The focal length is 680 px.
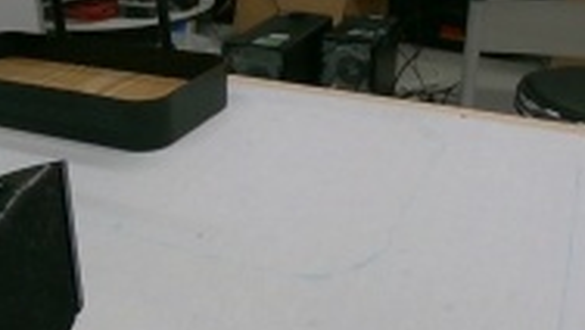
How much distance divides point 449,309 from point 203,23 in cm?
287.8

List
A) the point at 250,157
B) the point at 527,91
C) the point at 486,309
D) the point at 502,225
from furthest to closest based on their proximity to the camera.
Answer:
1. the point at 527,91
2. the point at 250,157
3. the point at 502,225
4. the point at 486,309

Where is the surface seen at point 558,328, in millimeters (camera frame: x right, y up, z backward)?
(93, -57, -237)

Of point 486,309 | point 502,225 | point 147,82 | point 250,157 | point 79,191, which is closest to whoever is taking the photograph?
point 486,309

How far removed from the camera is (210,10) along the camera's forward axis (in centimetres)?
295.8

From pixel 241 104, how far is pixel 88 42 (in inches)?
5.11

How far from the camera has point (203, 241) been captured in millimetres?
289

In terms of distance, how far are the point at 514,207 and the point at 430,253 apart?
0.204 ft

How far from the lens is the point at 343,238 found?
0.292 meters

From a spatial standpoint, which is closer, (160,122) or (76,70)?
(160,122)

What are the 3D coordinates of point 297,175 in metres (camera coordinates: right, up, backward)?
(0.002, -0.006, -0.346)

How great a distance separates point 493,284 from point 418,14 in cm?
270.5

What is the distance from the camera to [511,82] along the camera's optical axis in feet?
8.214

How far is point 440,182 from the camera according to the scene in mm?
342

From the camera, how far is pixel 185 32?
8.982 ft

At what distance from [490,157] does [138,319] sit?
0.214m

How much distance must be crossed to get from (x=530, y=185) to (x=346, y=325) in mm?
147

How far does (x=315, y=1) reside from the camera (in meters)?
2.505

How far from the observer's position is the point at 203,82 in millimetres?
396

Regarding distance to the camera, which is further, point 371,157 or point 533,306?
point 371,157

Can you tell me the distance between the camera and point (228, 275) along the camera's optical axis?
26.5 centimetres

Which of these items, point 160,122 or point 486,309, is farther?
point 160,122

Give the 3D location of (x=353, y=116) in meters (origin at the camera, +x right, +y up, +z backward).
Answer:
(0.038, 0.030, -0.423)
